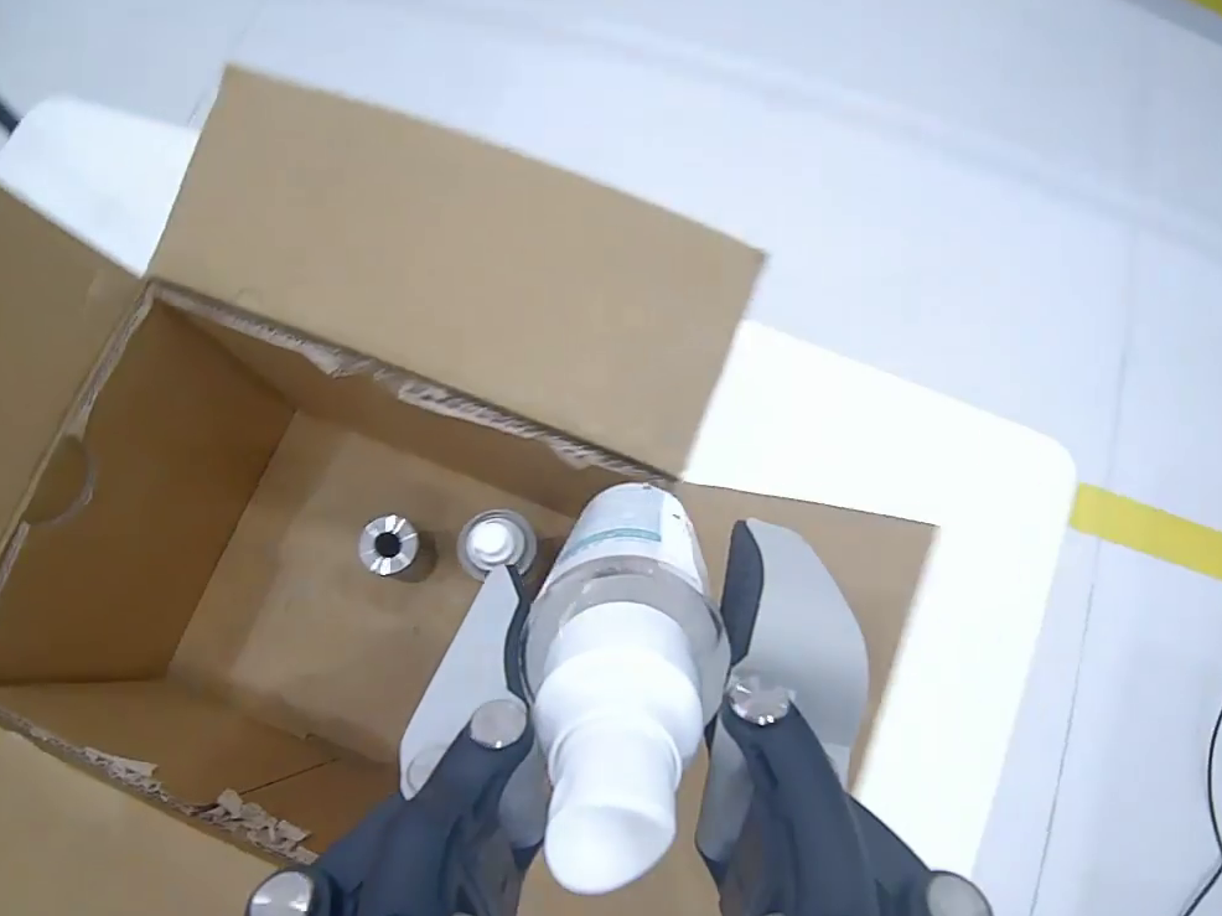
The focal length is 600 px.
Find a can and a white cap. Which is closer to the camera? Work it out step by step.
Can: at (496, 541), depth ≈ 33.5 cm
White cap: at (626, 619), depth ≈ 9.6 cm
Compare the depths: 9.6 < 33.5
Closer to the camera: white cap
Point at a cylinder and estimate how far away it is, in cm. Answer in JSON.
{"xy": [391, 547], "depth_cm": 40.4}
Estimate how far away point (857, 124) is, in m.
1.26
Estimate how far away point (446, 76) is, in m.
1.24
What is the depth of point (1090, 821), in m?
0.99
